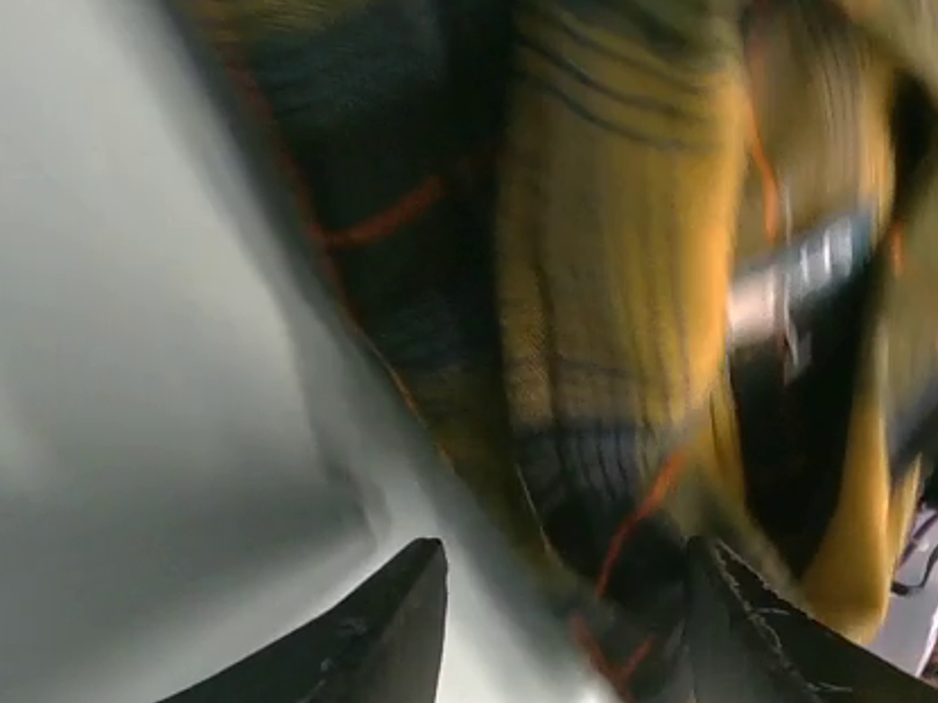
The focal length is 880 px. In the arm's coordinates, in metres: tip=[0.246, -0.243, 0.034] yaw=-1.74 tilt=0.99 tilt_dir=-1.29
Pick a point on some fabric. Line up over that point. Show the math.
Fabric: pixel (430, 84)
Going straight down, the gripper lands at: (442, 496)
Gap right in the picture ≈ -0.015 m
Gap up in the picture ≈ 0.074 m
Picture right, in the arm's axes = (cos(yaw), sin(yaw)) = (cos(-1.74), sin(-1.74)) = (-0.168, -0.986)
Picture up, in the arm's axes = (-sin(yaw), cos(yaw)) = (0.986, -0.168)
Move = gap right · picture right + gap up · picture up = -0.015 · (-0.168, -0.986) + 0.074 · (0.986, -0.168) = (0.075, 0.002) m
Target = tip + move = (0.246, -0.243) + (0.075, 0.002) = (0.321, -0.241) m
Distance to move = √(0.075² + 0.002²) = 0.075 m
Already lined up (within 0.02 m)? 0.075 ≥ 0.02, so no
